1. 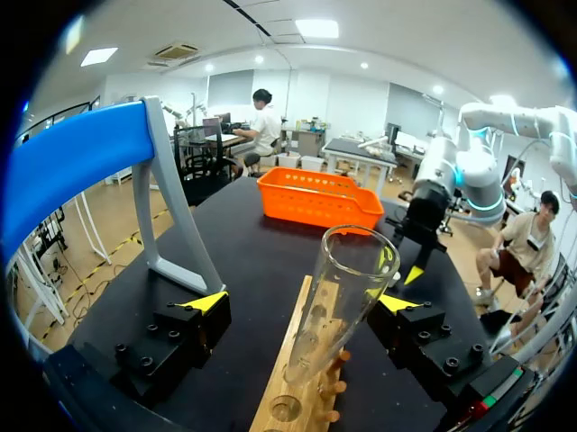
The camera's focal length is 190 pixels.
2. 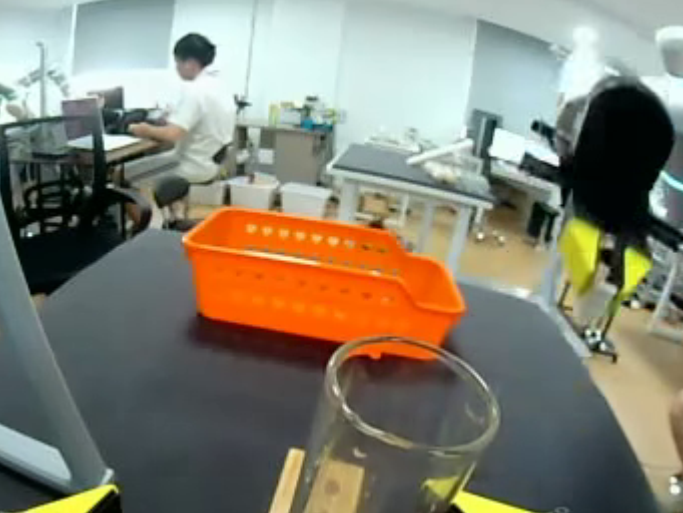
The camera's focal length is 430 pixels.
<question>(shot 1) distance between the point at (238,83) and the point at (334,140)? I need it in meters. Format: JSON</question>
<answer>{"result_m": 4.33}</answer>
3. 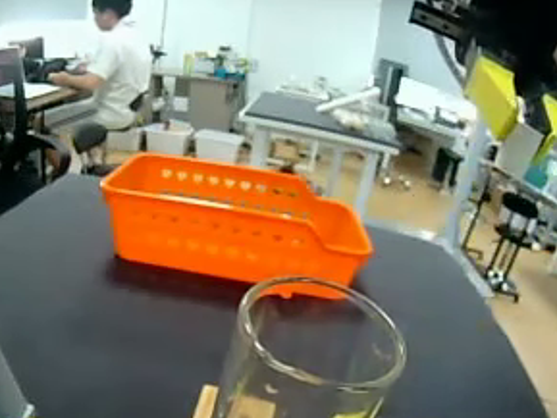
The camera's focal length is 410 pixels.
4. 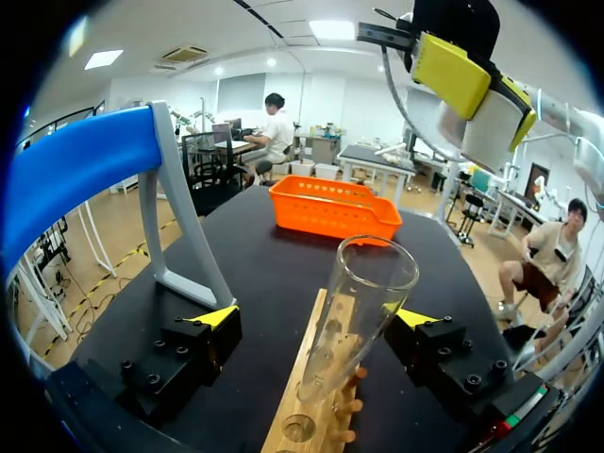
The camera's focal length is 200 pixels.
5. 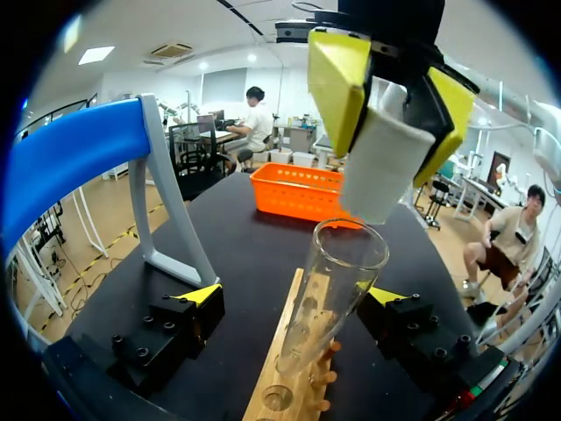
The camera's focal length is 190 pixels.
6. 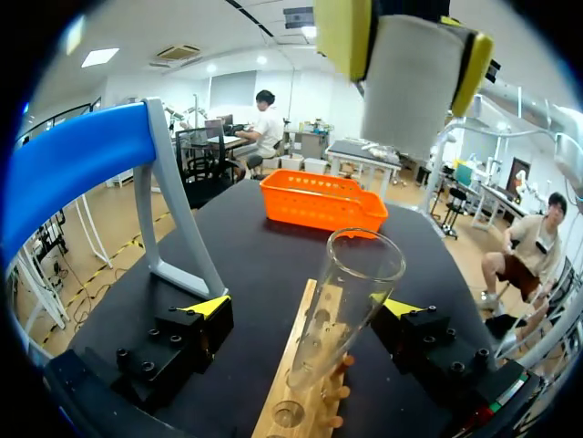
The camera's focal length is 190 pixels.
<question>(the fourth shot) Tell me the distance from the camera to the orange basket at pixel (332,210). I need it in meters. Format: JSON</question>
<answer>{"result_m": 0.40}</answer>
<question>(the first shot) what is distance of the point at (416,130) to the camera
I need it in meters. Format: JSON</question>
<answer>{"result_m": 4.09}</answer>
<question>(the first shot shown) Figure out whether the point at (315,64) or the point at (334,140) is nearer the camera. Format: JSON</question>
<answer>{"result": "point at (334,140)"}</answer>
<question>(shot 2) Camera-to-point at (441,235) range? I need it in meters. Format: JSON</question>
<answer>{"result_m": 3.98}</answer>
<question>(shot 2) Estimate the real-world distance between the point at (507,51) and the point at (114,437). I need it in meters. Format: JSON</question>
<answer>{"result_m": 5.74}</answer>
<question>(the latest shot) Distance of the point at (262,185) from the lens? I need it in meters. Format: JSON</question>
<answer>{"result_m": 0.41}</answer>
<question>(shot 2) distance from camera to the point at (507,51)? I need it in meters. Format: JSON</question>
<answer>{"result_m": 4.69}</answer>
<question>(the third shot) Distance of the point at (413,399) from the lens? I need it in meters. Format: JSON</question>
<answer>{"result_m": 0.33}</answer>
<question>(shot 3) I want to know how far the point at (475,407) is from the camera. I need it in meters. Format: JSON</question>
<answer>{"result_m": 0.33}</answer>
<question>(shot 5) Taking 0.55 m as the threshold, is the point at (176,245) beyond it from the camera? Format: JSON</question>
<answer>{"result": false}</answer>
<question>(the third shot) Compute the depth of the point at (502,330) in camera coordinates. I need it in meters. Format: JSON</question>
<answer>{"result_m": 0.47}</answer>
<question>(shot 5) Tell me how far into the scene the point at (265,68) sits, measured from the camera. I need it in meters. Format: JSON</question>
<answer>{"result_m": 4.00}</answer>
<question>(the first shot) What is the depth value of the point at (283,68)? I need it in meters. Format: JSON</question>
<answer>{"result_m": 3.93}</answer>
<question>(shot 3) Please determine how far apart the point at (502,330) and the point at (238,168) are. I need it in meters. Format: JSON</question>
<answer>{"result_m": 0.41}</answer>
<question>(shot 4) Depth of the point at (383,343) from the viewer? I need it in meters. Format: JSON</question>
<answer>{"result_m": 0.23}</answer>
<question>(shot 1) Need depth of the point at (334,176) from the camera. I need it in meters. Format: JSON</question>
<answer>{"result_m": 0.51}</answer>
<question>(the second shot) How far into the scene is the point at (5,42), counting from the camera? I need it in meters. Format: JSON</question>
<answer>{"result_m": 3.61}</answer>
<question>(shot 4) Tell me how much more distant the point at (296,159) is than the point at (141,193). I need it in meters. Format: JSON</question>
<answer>{"result_m": 3.67}</answer>
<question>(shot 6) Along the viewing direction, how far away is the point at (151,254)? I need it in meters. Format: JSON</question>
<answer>{"result_m": 0.25}</answer>
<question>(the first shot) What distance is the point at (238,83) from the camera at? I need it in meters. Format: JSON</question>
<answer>{"result_m": 4.33}</answer>
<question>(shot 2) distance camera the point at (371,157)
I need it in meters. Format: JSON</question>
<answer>{"result_m": 2.22}</answer>
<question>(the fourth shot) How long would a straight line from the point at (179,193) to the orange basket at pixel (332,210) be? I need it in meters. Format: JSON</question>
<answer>{"result_m": 0.30}</answer>
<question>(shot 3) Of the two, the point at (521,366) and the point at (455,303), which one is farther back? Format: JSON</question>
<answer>{"result": "point at (455,303)"}</answer>
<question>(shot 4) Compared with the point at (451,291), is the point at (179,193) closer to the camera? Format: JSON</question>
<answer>{"result": true}</answer>
